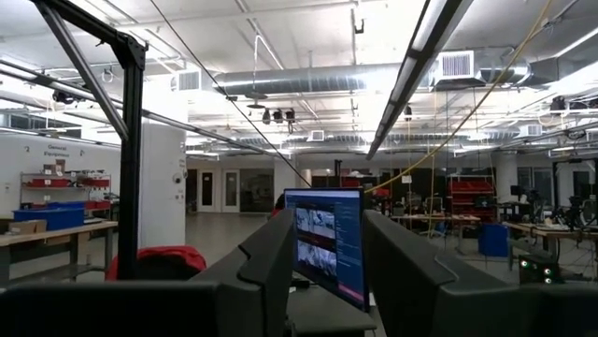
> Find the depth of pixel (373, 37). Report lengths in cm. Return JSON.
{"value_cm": 339.7}
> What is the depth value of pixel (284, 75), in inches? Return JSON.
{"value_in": 145.9}
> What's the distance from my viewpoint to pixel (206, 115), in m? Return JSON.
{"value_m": 5.427}
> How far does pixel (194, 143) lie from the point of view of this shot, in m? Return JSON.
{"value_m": 5.689}
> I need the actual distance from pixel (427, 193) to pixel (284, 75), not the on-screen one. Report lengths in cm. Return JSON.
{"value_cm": 383.4}
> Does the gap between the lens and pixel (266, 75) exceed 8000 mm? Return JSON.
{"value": false}
